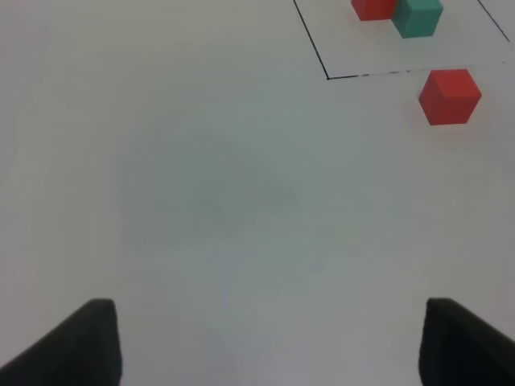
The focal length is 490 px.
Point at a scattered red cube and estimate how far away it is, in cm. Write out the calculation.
Pixel: (450, 96)
Endpoints: (419, 98), (480, 95)
Size in the image = sqrt((480 - 419)^2 + (98 - 95)^2) = 61 px
Real size ≈ 5.9 cm
Distance from the camera = focal length * real size / size in the image = 490 * 5.9 / 61 = 47.4 cm
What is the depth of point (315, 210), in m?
0.432
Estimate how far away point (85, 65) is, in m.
0.537
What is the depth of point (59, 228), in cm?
41.2
